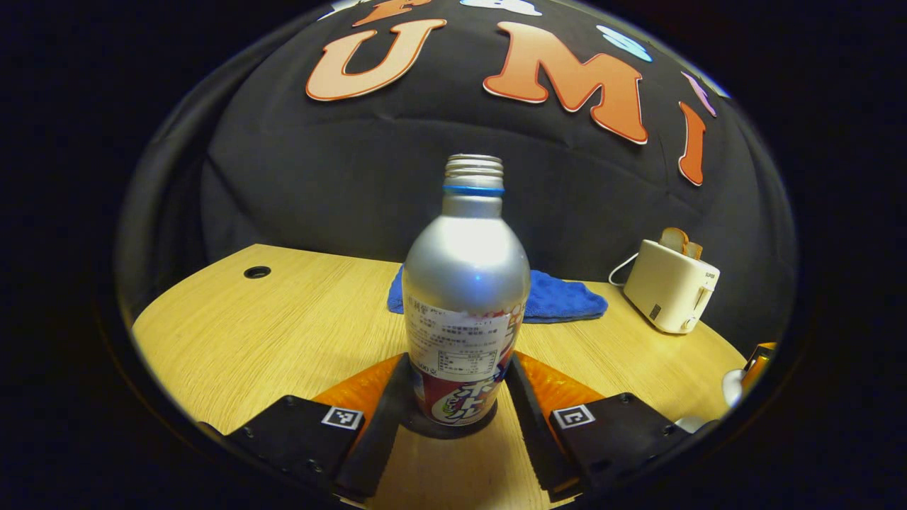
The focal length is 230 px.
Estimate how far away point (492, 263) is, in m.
0.081
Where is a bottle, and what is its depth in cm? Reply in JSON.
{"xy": [468, 264], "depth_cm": 8.0}
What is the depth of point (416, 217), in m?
0.394
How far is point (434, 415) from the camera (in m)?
0.112
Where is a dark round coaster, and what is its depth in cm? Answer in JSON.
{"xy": [417, 422], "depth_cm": 11.4}
